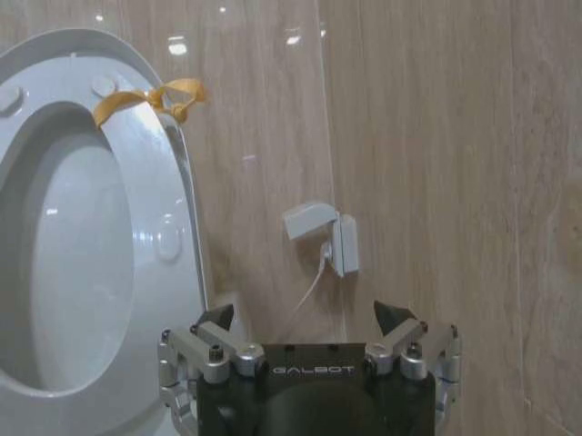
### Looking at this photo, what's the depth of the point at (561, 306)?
Approx. 22.3cm.

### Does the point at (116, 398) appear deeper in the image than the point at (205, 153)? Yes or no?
No.

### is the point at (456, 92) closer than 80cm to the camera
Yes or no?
Yes.

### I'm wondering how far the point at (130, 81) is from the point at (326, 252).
Approx. 46.0cm.

